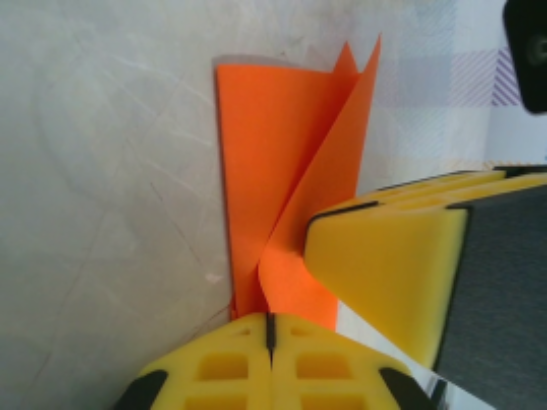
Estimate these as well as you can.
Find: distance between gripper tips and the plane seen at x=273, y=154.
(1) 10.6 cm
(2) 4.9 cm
2
